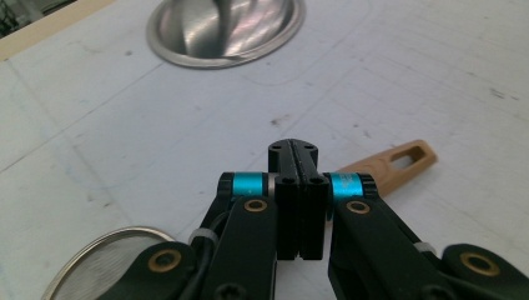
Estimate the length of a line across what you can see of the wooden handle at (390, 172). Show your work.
Actual size ≈ 2.0 cm
Endpoints: (383, 152), (396, 187)
Size in pixels = sqrt((396 - 383)^2 + (187 - 152)^2) = 37 px
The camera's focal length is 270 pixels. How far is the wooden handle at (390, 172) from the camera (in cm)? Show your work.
Distance = focal length * actual size / size in pixels = 270 * 2.0 / 37 = 14.6 cm
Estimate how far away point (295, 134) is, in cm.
17.5
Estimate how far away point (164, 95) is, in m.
0.205
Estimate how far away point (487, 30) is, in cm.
20.9
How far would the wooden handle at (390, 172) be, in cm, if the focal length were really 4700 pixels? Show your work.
Distance = focal length * actual size / size in pixels = 4700 * 2.0 / 37 = 254.1 cm
